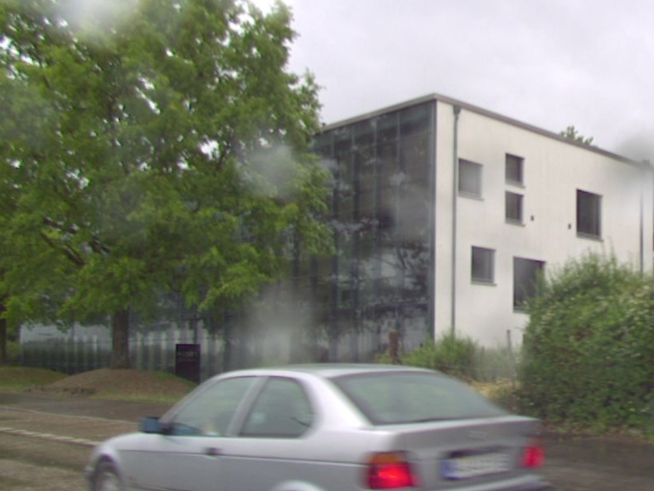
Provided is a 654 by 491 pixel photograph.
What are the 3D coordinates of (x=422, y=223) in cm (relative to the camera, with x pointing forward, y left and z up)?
(3133, -349, 77)

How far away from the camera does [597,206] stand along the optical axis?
121 feet

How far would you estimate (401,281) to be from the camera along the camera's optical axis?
3167 centimetres

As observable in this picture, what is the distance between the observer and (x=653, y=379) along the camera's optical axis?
1216 centimetres

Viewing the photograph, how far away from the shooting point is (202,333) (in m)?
42.9

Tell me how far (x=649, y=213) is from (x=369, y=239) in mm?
13852

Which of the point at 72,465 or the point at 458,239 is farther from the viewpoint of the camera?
the point at 458,239

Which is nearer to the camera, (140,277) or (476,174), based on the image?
(140,277)

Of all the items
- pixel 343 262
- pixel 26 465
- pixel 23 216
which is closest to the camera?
pixel 26 465

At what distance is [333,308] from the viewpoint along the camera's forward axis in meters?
34.8

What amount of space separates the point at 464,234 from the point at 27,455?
20068 millimetres

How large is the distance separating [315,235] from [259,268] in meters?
2.32

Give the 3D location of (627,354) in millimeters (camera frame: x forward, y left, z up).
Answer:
(12425, -4499, -1570)

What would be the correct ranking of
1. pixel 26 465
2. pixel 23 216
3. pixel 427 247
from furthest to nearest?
pixel 427 247, pixel 23 216, pixel 26 465

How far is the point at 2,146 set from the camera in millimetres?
26002

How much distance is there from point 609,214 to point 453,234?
10054 millimetres

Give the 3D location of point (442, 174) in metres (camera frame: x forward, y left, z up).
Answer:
(30.95, -4.15, 2.46)

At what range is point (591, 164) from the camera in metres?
36.6

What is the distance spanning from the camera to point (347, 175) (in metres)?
34.9

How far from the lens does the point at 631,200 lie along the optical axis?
126 ft

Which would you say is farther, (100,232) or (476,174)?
(476,174)

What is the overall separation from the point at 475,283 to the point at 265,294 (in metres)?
7.61

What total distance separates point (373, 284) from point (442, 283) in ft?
10.9
